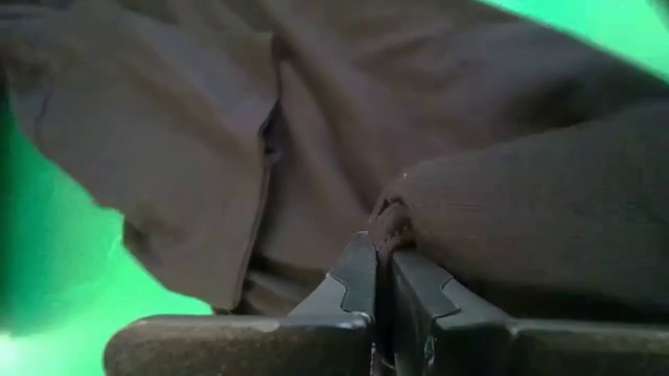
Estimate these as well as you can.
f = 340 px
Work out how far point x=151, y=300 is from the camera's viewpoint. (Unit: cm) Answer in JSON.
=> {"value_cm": 26.0}
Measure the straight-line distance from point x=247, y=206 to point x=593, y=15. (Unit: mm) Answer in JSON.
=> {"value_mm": 222}
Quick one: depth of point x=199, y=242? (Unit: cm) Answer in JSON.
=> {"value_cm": 20.1}
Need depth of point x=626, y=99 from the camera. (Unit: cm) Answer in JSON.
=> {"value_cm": 16.3}
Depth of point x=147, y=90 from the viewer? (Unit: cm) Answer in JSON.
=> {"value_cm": 22.3}
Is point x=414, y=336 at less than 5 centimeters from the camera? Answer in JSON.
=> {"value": false}
